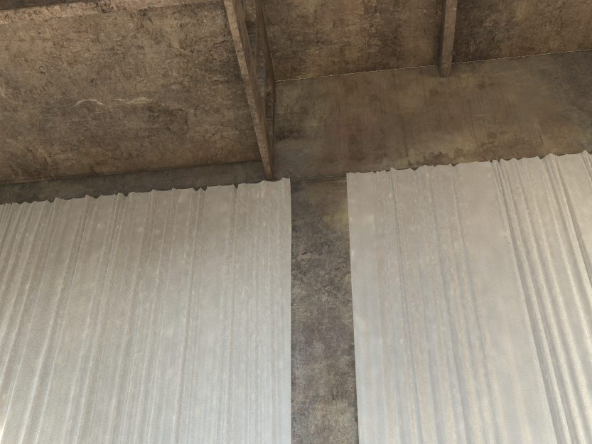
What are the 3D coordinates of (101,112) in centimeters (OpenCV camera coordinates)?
(-324, -179, 1093)

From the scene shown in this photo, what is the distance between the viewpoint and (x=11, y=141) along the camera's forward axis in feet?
37.5

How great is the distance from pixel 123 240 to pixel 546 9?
28.5ft

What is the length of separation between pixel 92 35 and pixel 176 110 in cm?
171

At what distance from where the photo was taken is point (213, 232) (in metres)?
10.6

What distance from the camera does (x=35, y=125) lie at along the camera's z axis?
11.1 meters

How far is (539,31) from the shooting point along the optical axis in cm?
1229

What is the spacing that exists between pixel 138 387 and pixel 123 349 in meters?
0.71

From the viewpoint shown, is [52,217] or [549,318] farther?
[52,217]

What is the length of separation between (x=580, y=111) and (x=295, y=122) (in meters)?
5.22

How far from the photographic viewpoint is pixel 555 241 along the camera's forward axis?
377 inches

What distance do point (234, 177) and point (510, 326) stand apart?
18.1ft

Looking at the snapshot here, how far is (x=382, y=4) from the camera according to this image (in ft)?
39.0

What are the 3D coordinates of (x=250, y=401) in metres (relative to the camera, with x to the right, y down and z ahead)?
(-0.64, 2.49, 8.52)

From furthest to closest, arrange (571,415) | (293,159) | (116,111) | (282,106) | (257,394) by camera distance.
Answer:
1. (282,106)
2. (293,159)
3. (116,111)
4. (257,394)
5. (571,415)

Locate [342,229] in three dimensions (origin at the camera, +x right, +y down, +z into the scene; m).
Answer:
(0.77, 0.14, 10.47)

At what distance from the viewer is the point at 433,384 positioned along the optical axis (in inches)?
328

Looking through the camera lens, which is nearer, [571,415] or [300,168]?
[571,415]

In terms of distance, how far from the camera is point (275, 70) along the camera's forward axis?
1297 cm

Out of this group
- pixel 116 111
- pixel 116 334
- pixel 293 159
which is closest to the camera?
pixel 116 334

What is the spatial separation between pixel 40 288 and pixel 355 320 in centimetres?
518

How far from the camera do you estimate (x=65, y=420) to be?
8678mm
